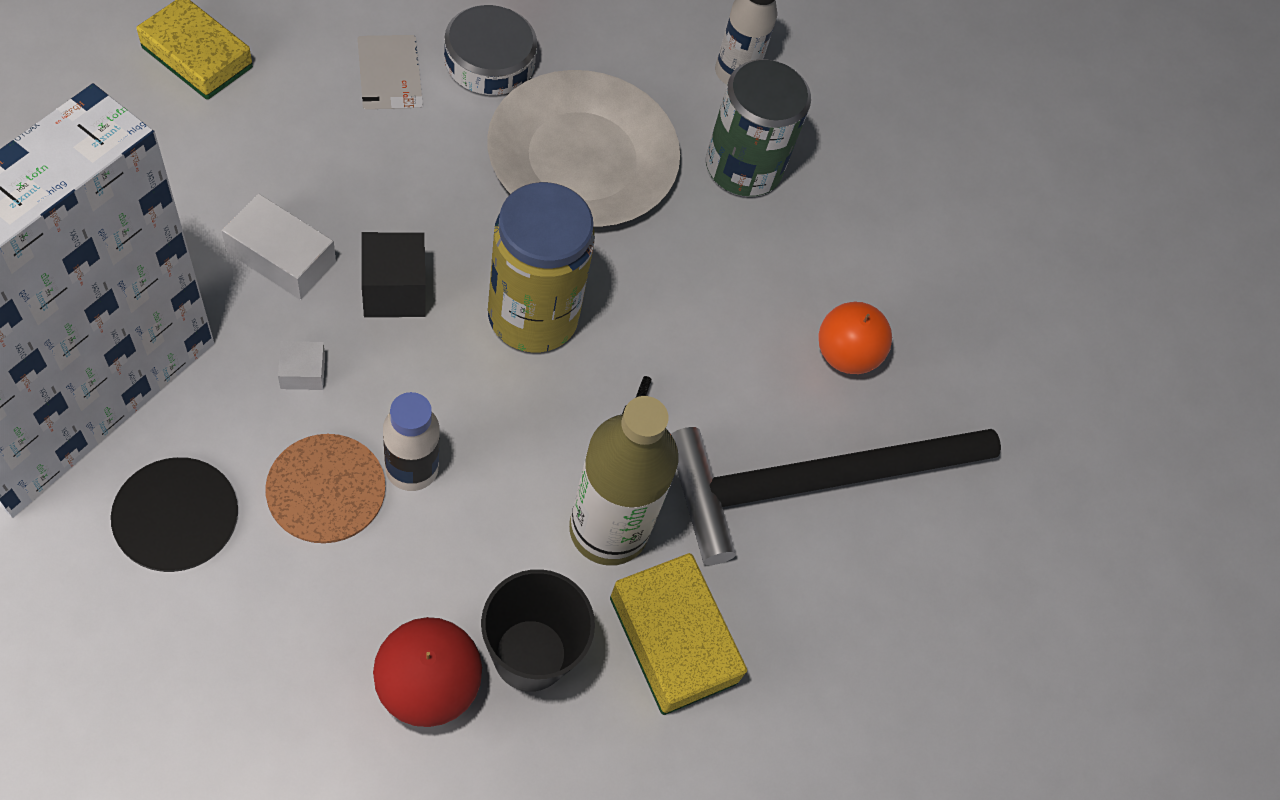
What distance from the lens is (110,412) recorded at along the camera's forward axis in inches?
40.42

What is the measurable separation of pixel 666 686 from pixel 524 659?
11.1 cm

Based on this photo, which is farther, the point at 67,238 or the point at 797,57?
the point at 797,57

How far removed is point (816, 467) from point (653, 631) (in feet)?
0.660

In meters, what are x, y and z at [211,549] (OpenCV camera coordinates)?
(-0.323, 0.113, 1.014)

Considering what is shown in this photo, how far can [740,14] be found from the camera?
122.2 centimetres

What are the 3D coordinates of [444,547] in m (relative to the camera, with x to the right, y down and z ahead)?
(-0.152, 0.115, 1.045)

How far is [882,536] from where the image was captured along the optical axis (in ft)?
3.617

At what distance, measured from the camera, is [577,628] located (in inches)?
38.70

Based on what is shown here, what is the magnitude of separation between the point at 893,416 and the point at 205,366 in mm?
574

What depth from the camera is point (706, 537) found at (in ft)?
3.459

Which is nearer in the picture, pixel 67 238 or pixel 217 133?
pixel 67 238

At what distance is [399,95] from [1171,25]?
812 millimetres

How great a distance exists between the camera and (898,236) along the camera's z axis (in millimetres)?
1244

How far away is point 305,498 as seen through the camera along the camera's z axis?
104.3cm

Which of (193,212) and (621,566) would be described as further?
(193,212)

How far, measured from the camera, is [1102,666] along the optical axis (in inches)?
42.44
